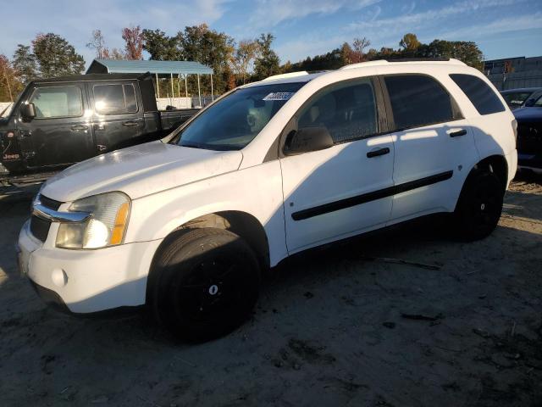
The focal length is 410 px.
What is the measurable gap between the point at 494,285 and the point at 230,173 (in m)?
2.36

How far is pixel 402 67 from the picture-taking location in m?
3.65

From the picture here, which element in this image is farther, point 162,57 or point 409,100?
point 162,57

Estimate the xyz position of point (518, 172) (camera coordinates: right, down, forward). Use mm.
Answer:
(4279, -534, 7055)

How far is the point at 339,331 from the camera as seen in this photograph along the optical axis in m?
2.78

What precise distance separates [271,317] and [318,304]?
1.32 ft

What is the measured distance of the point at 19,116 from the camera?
20.2ft

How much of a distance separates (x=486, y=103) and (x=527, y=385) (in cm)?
283

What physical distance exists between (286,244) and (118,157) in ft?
4.97

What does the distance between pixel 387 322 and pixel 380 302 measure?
30 cm

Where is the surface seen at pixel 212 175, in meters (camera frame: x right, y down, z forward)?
(-0.37, -0.18, 2.63)

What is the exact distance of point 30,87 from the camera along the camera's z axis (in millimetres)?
6195

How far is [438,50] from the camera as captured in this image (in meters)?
50.3

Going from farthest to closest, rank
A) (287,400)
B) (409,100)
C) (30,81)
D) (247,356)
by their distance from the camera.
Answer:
(30,81)
(409,100)
(247,356)
(287,400)

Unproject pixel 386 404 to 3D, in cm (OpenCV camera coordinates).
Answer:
(59, 103, 210)

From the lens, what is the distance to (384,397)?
2152mm

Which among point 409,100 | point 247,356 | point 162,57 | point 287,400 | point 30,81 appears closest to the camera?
point 287,400

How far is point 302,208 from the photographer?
9.68 feet

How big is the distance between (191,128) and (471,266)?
2.83m

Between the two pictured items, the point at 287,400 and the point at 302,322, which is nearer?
the point at 287,400

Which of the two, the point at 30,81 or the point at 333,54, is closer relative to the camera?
the point at 30,81

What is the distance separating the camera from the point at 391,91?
3.49 metres

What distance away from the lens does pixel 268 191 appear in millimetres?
2787
